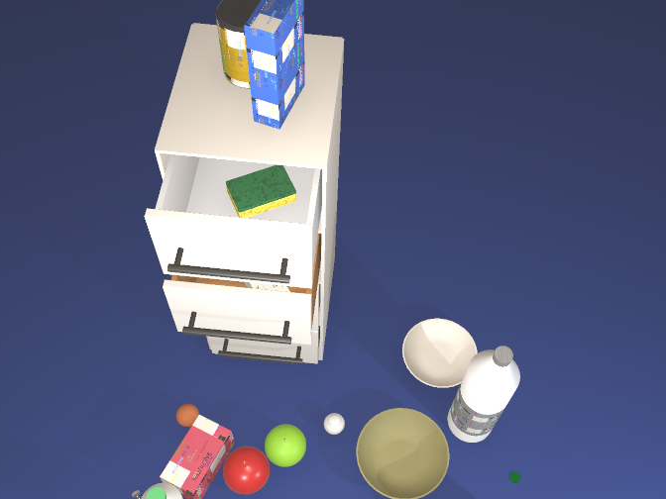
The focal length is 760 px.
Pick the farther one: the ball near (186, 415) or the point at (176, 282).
ball near (186, 415)
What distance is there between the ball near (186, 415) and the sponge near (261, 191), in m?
0.5
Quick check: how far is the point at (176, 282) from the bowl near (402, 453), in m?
0.6
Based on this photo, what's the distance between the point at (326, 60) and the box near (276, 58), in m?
0.2
